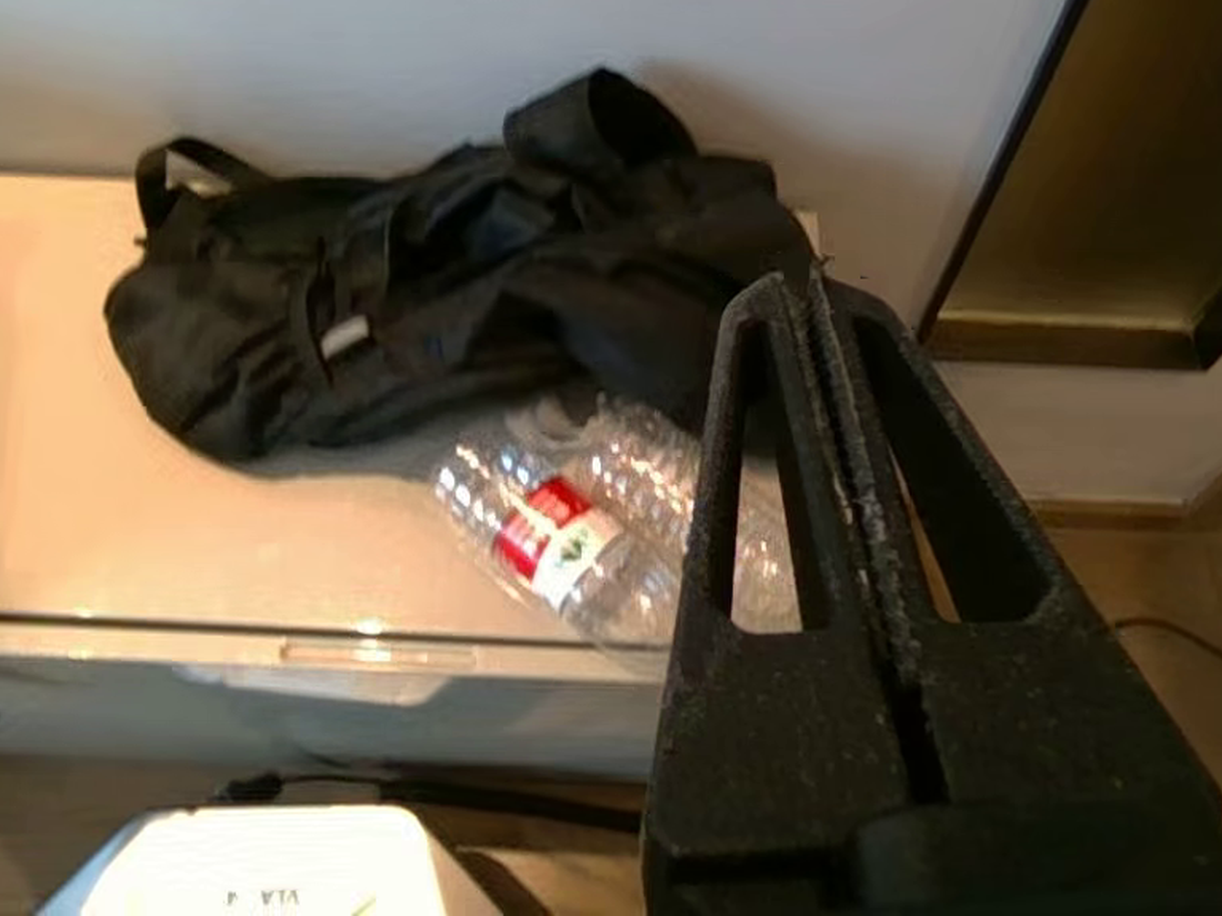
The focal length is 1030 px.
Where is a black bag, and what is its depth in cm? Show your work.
Location: (333, 305)
Edge pixels: (115, 286), (805, 238)
Size in pixels = sqrt((805 - 115)^2 + (286 - 238)^2) = 692 px
Physical size ≈ 44.6 cm
Depth = focal length * physical size / size in pixels = 1030 * 44.6 / 692 = 66.4 cm
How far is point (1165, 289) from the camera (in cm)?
95.0
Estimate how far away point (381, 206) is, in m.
0.69
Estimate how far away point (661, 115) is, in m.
0.67
